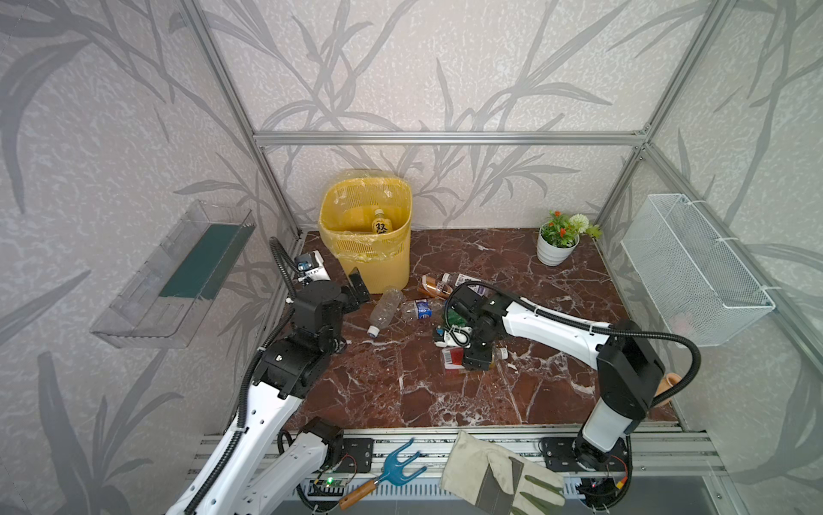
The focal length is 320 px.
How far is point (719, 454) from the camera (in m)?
0.753
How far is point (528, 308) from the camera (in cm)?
58.5
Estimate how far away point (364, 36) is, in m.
0.778
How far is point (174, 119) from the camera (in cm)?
69.8
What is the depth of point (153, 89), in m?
0.644
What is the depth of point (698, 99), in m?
0.806
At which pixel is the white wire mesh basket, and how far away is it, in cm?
(708, 294), 63.2 cm
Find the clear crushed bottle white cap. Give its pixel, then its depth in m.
(386, 310), 0.951 m
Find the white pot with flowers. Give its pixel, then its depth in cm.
(557, 238), 105.2 cm
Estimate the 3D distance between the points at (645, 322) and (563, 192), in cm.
50.7
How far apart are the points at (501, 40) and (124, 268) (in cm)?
95.3
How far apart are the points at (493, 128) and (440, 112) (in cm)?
16.9
